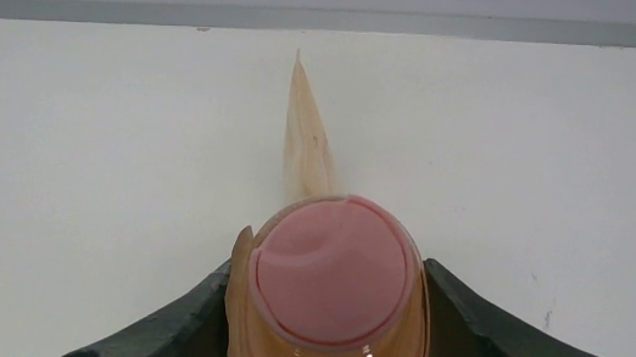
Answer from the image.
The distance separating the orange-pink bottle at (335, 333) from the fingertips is 5 cm.
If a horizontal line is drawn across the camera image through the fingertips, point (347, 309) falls below it.
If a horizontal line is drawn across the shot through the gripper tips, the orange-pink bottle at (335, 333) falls below it.
